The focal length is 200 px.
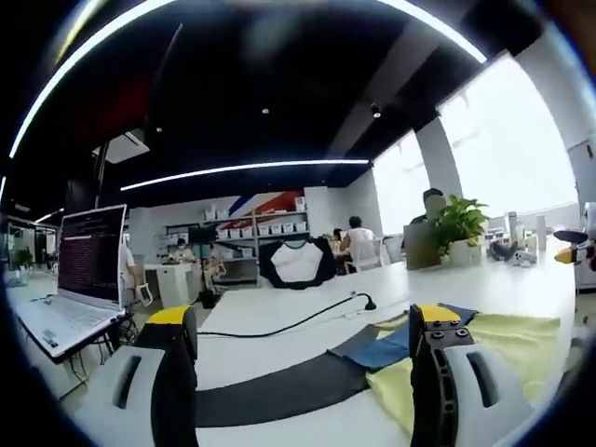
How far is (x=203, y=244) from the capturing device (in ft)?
11.22

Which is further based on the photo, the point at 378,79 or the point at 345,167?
the point at 345,167

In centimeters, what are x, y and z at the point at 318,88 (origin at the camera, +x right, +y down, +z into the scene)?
(17.2, -174.4, 213.4)

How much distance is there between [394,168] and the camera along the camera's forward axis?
3650 millimetres

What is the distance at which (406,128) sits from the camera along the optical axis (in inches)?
114.53

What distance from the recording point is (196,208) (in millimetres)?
5071

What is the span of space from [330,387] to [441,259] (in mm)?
1002

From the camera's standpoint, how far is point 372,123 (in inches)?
114.37

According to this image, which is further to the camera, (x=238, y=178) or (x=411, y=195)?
(x=238, y=178)

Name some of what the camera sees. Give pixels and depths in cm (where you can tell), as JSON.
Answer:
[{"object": "yellow cloth", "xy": [523, 346]}, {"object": "white table", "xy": [279, 317], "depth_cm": 58.4}]

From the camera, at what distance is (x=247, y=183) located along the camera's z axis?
200.71 inches

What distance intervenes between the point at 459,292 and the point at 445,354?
62.4 cm

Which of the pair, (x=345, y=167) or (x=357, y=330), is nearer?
(x=357, y=330)

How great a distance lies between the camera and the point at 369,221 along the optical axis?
4853mm

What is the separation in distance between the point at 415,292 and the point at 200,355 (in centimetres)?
69.4

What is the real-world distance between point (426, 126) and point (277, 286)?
3195mm

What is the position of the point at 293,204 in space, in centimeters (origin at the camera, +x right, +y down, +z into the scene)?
(-30.9, -47.0, 546.6)

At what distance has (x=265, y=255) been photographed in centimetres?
116.2
